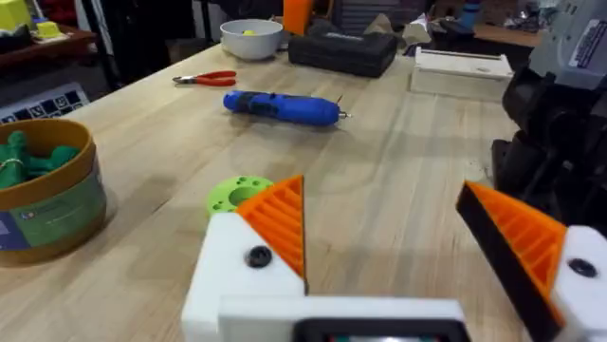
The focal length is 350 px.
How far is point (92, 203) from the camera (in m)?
0.36
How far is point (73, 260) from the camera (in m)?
0.35
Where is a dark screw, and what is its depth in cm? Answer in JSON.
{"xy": [258, 257], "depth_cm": 13.2}
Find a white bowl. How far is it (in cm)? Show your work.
Position in the image: (256, 47)
Opposite edges: (222, 39), (280, 39)
Size in pixels = 280 - 222 = 58 px
True size ≈ 13.6 cm
Depth = focal length · true size / size in pixels = 350 · 13.6 / 58 = 82.1 cm
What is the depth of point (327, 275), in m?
0.35
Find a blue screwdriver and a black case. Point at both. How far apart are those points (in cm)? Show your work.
Blue screwdriver: pixel (300, 109), depth ≈ 57.1 cm
Black case: pixel (355, 55), depth ≈ 76.4 cm
Gap across the image ≈ 19.7 cm
Depth gap = 76.4 - 57.1 = 19.3 cm
Straight-line distance = √(gap across the image² + depth gap²) = √(19.7² + 19.3²) = 27.6 cm
